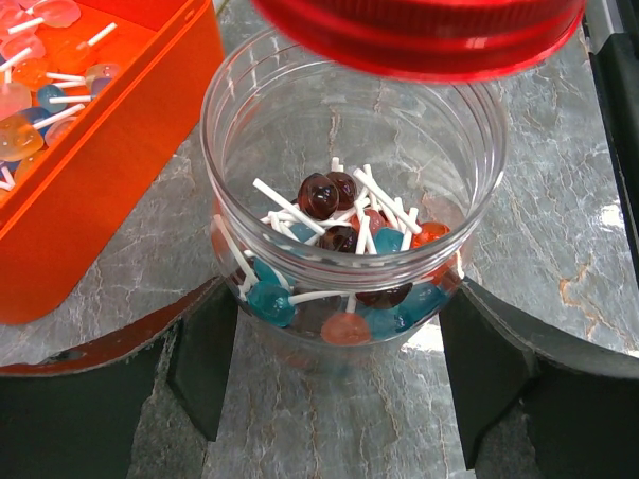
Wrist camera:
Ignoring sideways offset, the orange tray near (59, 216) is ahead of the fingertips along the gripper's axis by 1.1 inches.
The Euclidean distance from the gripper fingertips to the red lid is 4.1 inches.
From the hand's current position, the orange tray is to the left.
